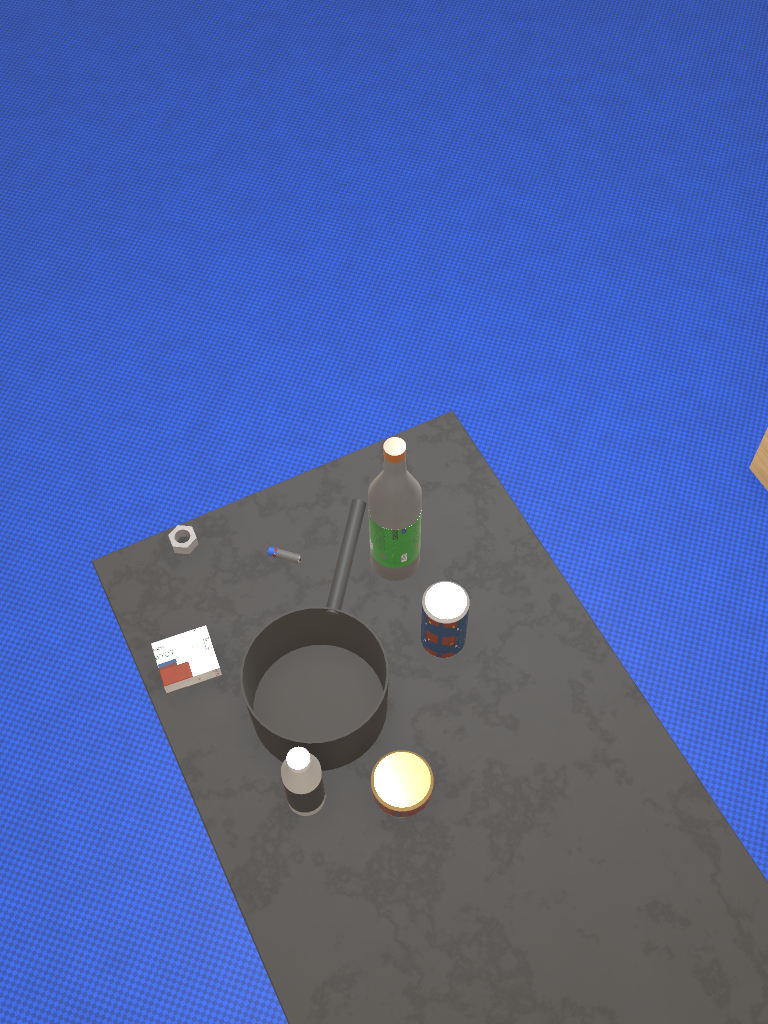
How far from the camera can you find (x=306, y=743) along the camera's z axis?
151.5 centimetres

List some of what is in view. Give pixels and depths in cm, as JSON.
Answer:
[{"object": "pot", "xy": [319, 674], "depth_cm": 168.5}]

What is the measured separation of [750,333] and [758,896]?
1786mm

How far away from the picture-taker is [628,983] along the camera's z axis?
146.2cm

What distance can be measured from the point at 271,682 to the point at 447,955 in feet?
1.466

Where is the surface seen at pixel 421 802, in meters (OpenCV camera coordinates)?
(0.050, 0.388, 1.554)

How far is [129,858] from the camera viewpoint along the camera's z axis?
2.271 m

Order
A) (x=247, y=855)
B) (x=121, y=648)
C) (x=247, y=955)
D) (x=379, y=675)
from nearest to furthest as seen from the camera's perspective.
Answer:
(x=247, y=855), (x=379, y=675), (x=247, y=955), (x=121, y=648)

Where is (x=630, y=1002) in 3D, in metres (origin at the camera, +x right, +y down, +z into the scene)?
(0.307, 0.612, 1.451)

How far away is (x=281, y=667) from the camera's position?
1.691m

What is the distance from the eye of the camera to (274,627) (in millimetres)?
1621

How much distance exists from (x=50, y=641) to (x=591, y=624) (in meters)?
1.306

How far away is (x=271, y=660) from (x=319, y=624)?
0.093m

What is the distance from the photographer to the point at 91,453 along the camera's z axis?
2.782 m

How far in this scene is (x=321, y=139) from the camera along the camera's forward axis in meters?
3.359

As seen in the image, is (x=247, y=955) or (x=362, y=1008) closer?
(x=362, y=1008)

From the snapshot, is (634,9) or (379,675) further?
(634,9)

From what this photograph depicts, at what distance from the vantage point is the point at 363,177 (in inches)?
128.90
